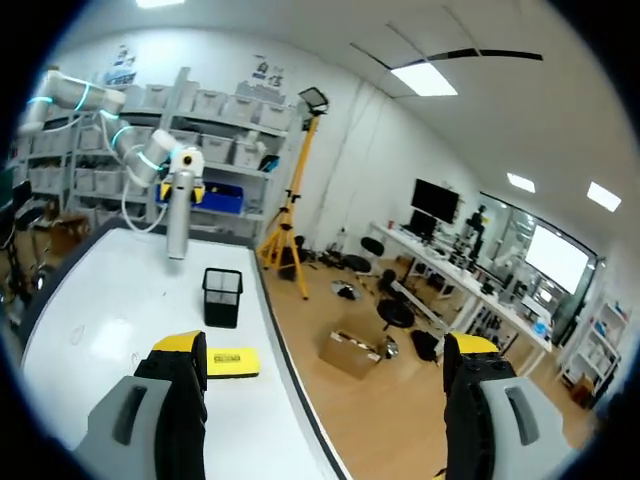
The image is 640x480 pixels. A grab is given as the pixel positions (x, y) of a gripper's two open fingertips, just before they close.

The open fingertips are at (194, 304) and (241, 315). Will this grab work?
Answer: No

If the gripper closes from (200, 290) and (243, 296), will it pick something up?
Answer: Yes

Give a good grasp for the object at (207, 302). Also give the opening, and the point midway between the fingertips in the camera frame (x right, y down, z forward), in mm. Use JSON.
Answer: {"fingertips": [[200, 287], [243, 294]], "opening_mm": 90, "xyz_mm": [-204, 92, 375]}

